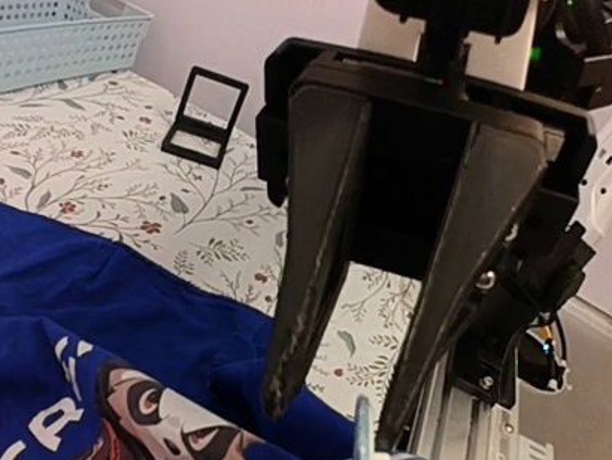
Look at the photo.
If you measured from the camera, how much farther would pixel (x=260, y=321) be than pixel (x=472, y=265)? Write numbers in words.
twenty-six centimetres

Which is at a greater distance from the camera, pixel (x=235, y=197) or pixel (x=567, y=66)?
pixel (x=235, y=197)

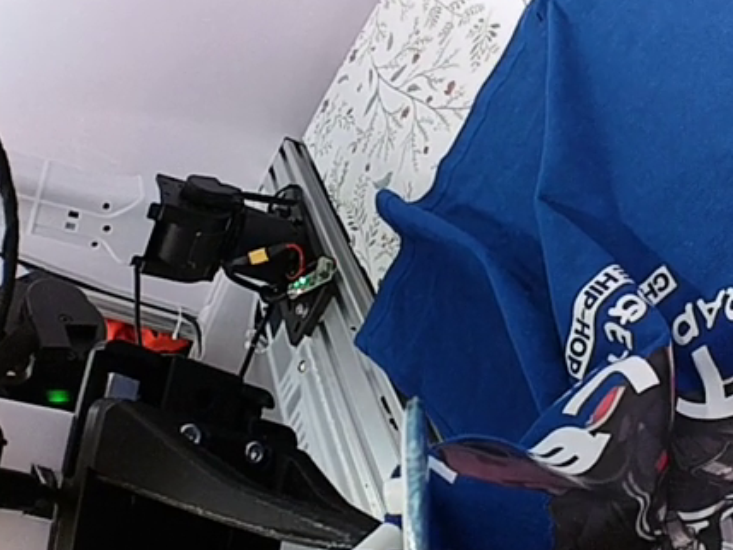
If you measured from the camera, how much farther would pixel (x=9, y=72) be than pixel (x=610, y=108)? Write numbers in words.
thirty-three centimetres

Which is at a greater distance from the camera, pixel (x=568, y=57) or pixel (x=158, y=14)?
pixel (x=158, y=14)

